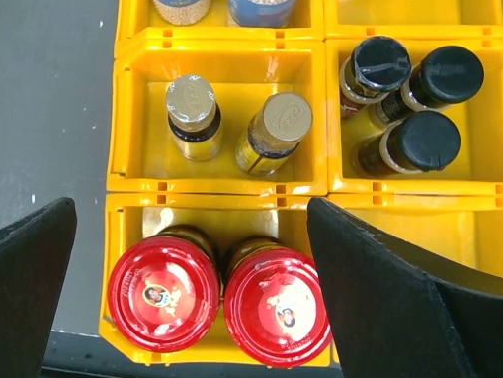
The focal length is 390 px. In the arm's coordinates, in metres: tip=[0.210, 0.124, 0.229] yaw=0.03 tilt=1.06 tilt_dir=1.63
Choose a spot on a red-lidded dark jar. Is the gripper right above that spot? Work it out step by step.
Red-lidded dark jar: at (164, 284)
Where the gripper would land: (207, 219)
Error right in the image ~ -0.020 m
Error up in the image ~ -0.040 m
Image right, in the arm's axes = (cos(yaw), sin(yaw)) = (cos(0.03), sin(0.03)) = (1.000, 0.030)
Image up, in the arm's axes = (-sin(yaw), cos(yaw)) = (-0.030, 1.000)
Move = error right * image right + error up * image up = -0.020 * (1.000, 0.030) + (-0.040) * (-0.030, 1.000) = (-0.019, -0.041) m
New position = tip + move = (0.210, 0.124) + (-0.019, -0.041) = (0.191, 0.083) m
Distance to move = sqrt((-0.019)**2 + (-0.041)**2) = 0.045 m
Lined up (within 0.02 m)? 0.045 >= 0.02, so no
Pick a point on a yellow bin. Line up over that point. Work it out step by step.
Yellow bin: at (482, 169)
Where the gripper would land: (207, 219)
Error right in the image ~ 0.244 m
Error up in the image ~ 0.042 m
Image right, in the arm's axes = (cos(yaw), sin(yaw)) = (cos(0.03), sin(0.03)) = (1.000, 0.030)
Image up, in the arm's axes = (-sin(yaw), cos(yaw)) = (-0.030, 1.000)
Move = error right * image right + error up * image up = 0.244 * (1.000, 0.030) + 0.042 * (-0.030, 1.000) = (0.243, 0.049) m
New position = tip + move = (0.210, 0.124) + (0.243, 0.049) = (0.453, 0.173) m
Distance to move = sqrt(0.243**2 + 0.049**2) = 0.248 m
Lined up before the move (within 0.02 m)? 0.248 >= 0.02, so no
